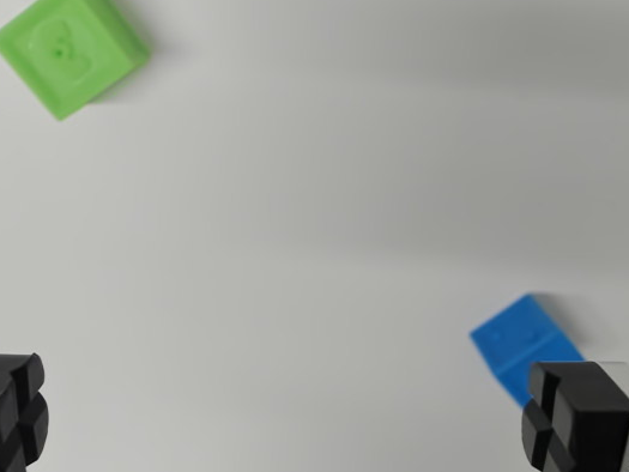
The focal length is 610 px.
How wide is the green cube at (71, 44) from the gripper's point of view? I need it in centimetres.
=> 6.7
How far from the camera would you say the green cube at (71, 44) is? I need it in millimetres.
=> 333
